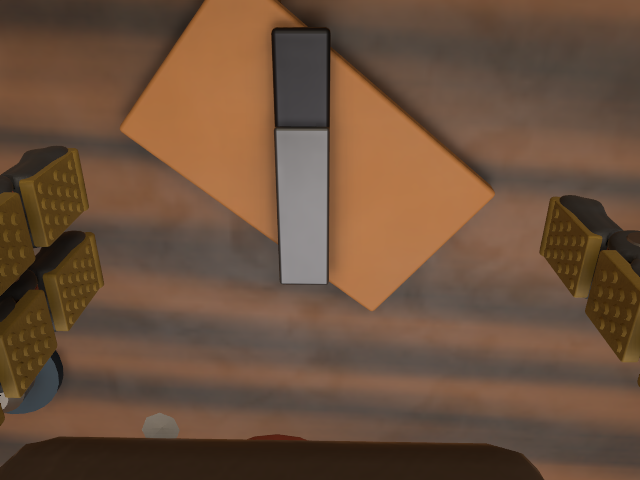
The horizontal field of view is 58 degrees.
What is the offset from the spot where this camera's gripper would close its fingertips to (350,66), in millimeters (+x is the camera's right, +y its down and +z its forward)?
(13, -62, 54)

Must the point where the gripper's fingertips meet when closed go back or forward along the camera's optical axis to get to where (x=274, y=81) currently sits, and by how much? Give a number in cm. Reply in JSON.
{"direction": "forward", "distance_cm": 5.0}

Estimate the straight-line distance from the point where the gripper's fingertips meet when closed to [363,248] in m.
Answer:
0.09

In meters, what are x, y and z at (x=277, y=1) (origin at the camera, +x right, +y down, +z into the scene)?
(-0.016, -0.090, 0.216)

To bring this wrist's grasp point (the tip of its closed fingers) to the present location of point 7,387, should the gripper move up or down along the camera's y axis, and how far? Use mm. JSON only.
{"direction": "down", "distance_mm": 39}

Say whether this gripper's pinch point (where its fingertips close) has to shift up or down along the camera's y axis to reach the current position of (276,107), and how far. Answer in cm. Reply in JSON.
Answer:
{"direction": "up", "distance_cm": 4.6}

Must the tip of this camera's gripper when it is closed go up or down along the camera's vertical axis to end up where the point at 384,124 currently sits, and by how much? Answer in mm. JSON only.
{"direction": "up", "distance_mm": 41}

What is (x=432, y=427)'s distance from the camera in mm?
319

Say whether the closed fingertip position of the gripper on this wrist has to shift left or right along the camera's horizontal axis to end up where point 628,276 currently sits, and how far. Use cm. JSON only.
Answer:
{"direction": "right", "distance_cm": 6.7}

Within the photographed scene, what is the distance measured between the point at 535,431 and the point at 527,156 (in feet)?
0.53

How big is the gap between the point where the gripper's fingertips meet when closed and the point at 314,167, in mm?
66

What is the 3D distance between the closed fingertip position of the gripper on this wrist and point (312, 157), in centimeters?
6.5

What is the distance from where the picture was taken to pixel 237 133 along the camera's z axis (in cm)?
23.4

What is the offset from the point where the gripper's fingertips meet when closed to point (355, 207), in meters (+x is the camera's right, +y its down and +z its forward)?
(0.016, -0.008, 0.079)

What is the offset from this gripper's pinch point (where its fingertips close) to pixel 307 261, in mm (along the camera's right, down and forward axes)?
(-5, 15, 81)

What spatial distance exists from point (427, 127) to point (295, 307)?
10.8cm

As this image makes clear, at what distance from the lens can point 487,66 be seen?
0.754 ft

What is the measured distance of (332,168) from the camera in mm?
240

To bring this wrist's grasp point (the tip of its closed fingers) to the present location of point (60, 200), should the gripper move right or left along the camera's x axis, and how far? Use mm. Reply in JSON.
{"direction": "left", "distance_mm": 67}

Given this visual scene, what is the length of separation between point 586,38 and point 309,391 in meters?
0.21
